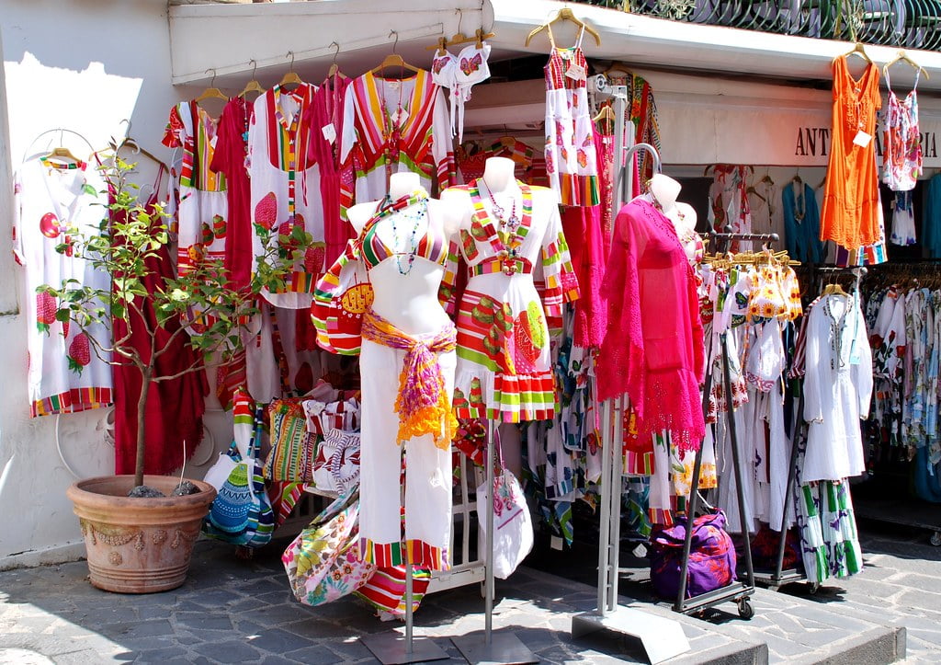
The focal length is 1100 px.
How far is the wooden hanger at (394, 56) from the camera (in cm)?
533.6
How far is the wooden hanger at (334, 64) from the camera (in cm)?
552.7
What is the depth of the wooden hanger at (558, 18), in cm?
504.3
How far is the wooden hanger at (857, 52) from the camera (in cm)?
649.6
